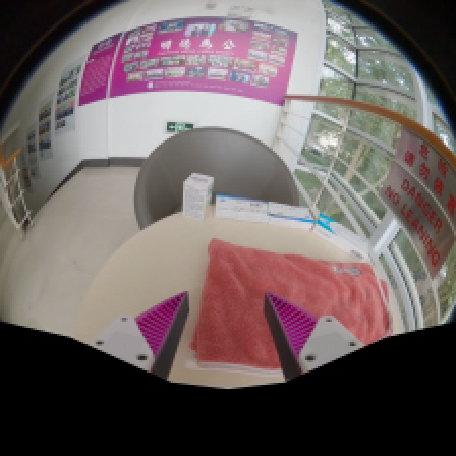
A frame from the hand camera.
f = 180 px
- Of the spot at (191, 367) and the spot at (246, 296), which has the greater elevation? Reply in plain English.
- The spot at (246, 296) is higher.
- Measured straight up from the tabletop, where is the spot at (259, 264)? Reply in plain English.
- It's 3.7 cm up.
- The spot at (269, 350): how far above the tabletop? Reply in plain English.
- It's 3.2 cm up.
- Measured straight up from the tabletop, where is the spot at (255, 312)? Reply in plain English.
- It's 3.6 cm up.
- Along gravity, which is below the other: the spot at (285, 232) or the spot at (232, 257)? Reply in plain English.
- The spot at (285, 232) is lower.
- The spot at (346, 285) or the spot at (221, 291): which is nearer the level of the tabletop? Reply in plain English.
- The spot at (346, 285) is lower.
